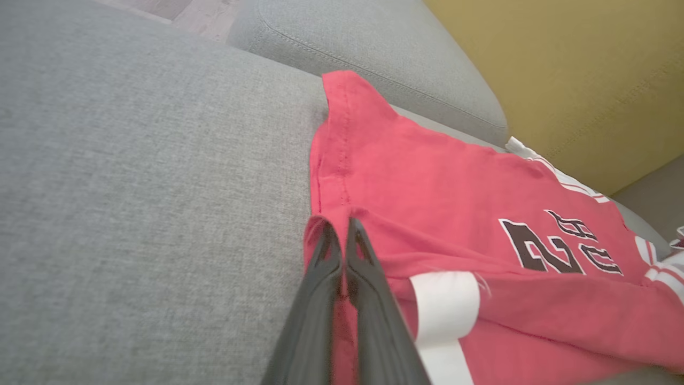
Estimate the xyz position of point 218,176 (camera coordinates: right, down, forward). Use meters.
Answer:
(-0.060, -0.013, 0.126)

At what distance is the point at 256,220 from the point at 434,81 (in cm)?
44.5

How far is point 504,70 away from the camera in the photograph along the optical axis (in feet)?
2.079

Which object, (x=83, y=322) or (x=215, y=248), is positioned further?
(x=215, y=248)

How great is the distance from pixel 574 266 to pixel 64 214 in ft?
0.996

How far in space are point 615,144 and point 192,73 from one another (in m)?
0.694

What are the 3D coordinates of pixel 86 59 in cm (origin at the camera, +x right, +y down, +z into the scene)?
(-14.8, -8.4, 14.3)

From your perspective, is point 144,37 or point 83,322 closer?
point 83,322

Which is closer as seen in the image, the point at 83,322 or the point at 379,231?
the point at 83,322

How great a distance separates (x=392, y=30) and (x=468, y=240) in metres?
0.452

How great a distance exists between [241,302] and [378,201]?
0.090 meters

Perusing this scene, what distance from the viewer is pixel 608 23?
44.1 cm

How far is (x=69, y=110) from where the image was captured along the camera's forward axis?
0.118m

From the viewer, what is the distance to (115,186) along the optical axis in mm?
105

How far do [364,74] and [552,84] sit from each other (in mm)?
422

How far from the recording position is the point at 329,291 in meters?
0.072

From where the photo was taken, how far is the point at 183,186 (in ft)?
0.380

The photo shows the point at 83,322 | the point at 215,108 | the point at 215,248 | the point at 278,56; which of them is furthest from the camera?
the point at 278,56

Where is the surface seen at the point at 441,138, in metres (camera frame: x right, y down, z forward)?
(0.093, -0.060, 0.240)

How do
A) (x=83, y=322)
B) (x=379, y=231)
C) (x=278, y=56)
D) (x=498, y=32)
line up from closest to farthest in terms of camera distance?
1. (x=83, y=322)
2. (x=379, y=231)
3. (x=278, y=56)
4. (x=498, y=32)

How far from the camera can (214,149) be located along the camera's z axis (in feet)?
0.443

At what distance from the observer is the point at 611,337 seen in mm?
137

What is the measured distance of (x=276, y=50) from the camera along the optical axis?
0.361 meters
